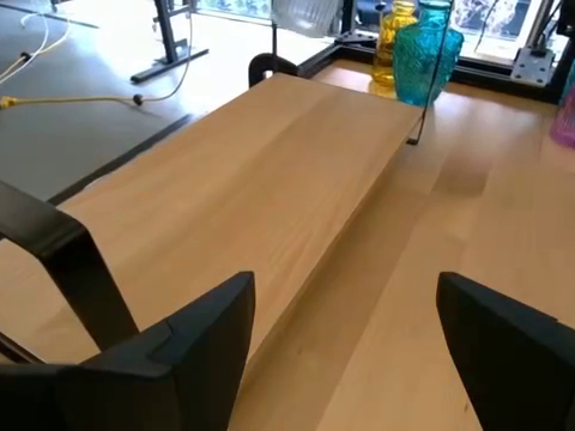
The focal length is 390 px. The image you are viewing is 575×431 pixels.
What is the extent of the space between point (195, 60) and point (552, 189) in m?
2.963

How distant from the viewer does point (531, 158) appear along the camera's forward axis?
0.432 m

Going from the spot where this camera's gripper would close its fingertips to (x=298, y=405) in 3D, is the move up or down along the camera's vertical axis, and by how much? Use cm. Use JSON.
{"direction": "down", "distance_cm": 9.2}

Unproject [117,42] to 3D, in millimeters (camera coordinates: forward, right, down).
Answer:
(3216, -1368, -1403)

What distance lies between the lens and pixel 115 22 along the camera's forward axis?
3.618 m

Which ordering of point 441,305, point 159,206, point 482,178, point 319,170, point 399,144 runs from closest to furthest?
point 441,305
point 159,206
point 319,170
point 399,144
point 482,178

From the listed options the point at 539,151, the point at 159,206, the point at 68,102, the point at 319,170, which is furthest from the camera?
the point at 68,102

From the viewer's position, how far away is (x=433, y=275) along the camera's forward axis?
302 millimetres

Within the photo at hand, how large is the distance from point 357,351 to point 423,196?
187 millimetres

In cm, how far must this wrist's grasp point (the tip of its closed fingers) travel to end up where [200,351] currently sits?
5.1

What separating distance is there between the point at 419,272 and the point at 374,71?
1.272ft

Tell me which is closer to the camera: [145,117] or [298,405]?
[298,405]

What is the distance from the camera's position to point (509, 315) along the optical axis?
0.074 metres

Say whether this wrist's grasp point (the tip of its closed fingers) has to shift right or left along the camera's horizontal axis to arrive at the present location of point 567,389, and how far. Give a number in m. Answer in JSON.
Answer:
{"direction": "right", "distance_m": 0.027}

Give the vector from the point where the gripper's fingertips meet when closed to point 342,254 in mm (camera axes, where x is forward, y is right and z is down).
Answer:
(212, 29, 12)

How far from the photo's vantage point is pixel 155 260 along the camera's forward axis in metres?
0.255

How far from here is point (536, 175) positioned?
16.02 inches

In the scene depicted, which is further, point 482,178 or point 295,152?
point 482,178

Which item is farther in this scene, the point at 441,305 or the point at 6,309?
the point at 6,309

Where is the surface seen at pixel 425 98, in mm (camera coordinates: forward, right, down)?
(520, 189, -159)

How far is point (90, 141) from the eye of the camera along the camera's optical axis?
82.26 inches

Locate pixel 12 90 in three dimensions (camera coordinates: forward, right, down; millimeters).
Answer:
(2561, -1750, -799)

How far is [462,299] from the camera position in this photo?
0.291 ft

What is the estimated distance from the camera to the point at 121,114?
91.39 inches

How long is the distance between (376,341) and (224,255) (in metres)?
0.118

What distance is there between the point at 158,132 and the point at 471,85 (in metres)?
1.875

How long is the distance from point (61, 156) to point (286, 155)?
1.998m
